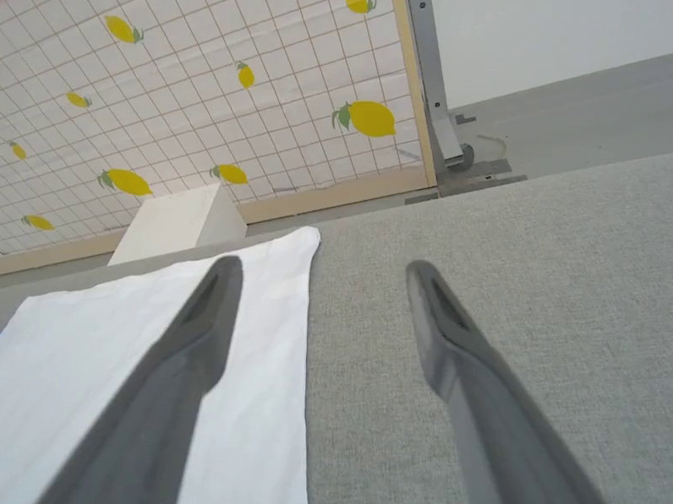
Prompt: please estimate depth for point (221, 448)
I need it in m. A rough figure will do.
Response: 0.26 meters.

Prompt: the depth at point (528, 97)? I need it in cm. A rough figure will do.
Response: 97 centimeters.

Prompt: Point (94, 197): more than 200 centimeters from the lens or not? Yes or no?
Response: No.

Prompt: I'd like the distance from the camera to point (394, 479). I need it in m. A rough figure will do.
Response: 0.22 meters.

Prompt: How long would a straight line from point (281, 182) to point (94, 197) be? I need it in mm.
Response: 489 millimeters.

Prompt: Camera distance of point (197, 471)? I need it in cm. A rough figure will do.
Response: 25 centimeters.

